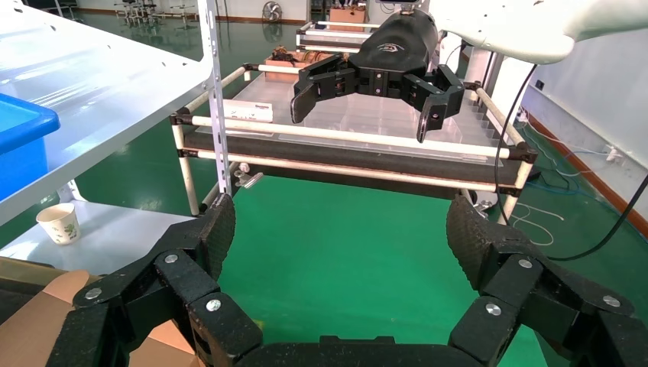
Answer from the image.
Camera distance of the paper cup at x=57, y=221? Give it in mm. 766mm, roughly.
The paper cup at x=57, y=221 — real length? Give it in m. I'd put the paper cup at x=57, y=221 at 0.097m.
